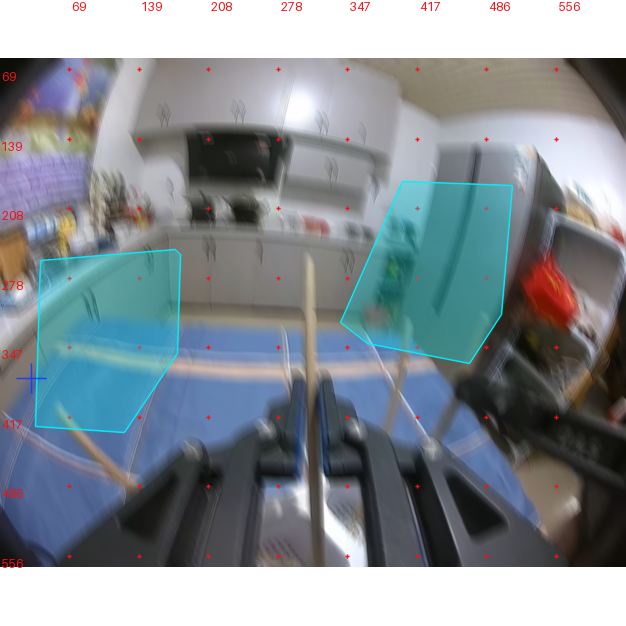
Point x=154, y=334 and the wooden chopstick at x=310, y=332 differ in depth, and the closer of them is the wooden chopstick at x=310, y=332.
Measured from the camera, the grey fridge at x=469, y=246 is 122 centimetres away.
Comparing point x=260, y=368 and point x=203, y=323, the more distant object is point x=203, y=323.
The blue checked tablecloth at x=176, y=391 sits 30 centimetres from the camera.
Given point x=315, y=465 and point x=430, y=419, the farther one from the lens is point x=430, y=419.
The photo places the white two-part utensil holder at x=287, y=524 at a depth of 12 centimetres.
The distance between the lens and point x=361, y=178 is 198 centimetres.
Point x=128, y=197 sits 142 centimetres from the camera.
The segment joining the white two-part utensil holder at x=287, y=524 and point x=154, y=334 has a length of 42 centimetres.
